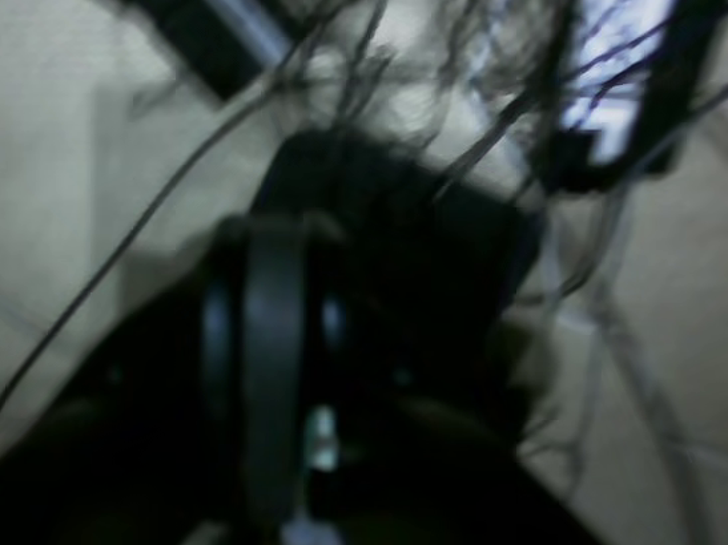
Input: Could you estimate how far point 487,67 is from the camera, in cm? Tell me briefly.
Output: 55.3 centimeters from the camera.
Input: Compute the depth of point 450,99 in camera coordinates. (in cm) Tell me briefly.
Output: Roughly 57.0 centimeters.
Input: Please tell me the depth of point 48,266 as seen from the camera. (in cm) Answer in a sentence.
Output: It's 76.9 centimeters away.
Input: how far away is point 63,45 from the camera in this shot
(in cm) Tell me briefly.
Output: Somewhere near 64.9 centimeters.
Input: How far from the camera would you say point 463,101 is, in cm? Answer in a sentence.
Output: It's roughly 56.9 centimeters from the lens.
